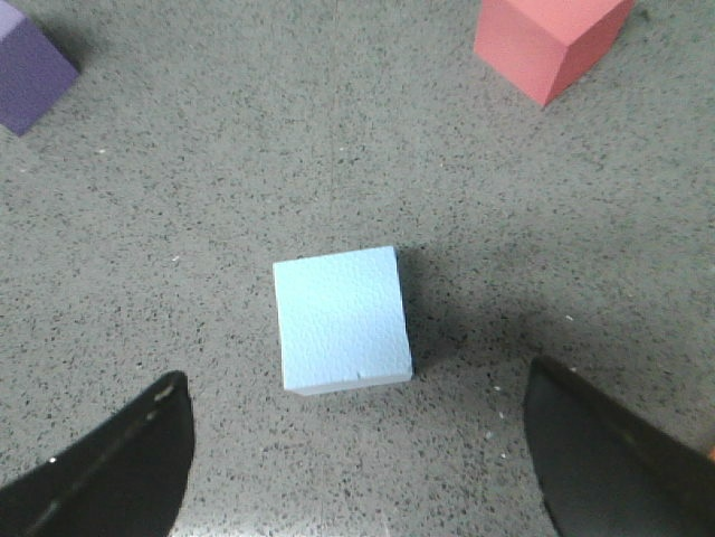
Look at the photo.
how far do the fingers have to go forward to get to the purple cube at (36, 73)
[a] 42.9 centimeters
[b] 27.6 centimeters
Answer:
[b] 27.6 centimeters
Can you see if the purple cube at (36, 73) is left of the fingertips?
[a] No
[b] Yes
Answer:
[b] Yes
